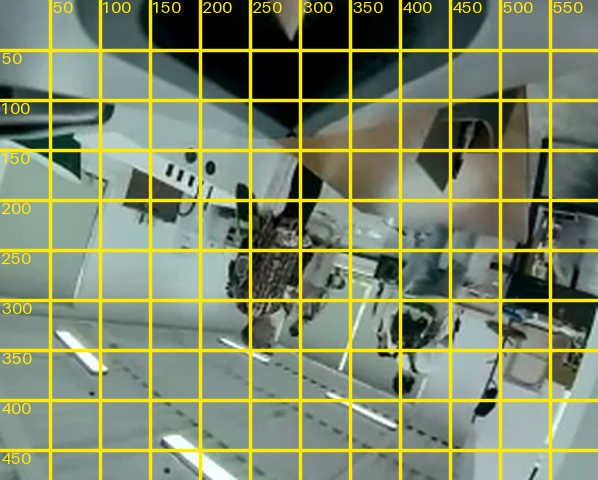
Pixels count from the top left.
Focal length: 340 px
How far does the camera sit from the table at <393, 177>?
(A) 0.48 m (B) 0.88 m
(B) 0.88 m
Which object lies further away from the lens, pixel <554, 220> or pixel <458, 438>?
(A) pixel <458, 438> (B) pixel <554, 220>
(A) pixel <458, 438>
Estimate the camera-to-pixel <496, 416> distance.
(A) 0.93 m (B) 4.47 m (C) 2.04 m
(B) 4.47 m
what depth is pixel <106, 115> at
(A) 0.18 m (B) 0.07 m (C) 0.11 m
(A) 0.18 m
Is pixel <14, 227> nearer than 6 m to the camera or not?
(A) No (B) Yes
(B) Yes
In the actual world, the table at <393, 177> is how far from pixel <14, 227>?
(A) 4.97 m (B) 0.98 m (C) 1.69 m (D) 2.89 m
(A) 4.97 m
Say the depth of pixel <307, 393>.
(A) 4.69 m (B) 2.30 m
(A) 4.69 m
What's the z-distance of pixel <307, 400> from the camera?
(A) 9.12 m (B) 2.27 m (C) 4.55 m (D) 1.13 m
(C) 4.55 m
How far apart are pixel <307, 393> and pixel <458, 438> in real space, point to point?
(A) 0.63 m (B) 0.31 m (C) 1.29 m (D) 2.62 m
(D) 2.62 m
